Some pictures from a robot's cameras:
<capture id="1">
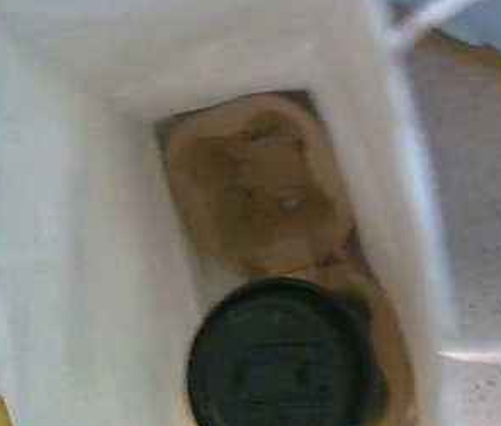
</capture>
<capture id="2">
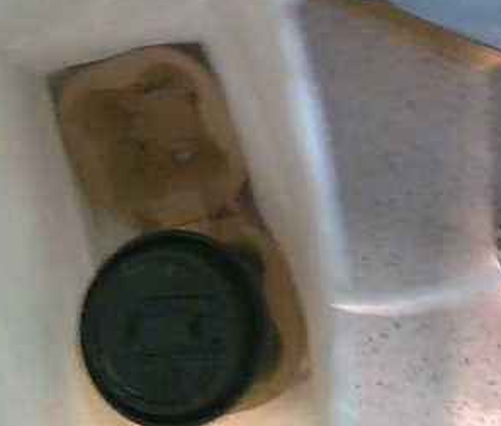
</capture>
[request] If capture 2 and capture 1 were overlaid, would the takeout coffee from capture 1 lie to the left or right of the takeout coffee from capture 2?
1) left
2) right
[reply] 2) right
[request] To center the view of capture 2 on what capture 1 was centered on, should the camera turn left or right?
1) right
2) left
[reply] 2) left
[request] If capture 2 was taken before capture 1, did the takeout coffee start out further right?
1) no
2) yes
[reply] 1) no
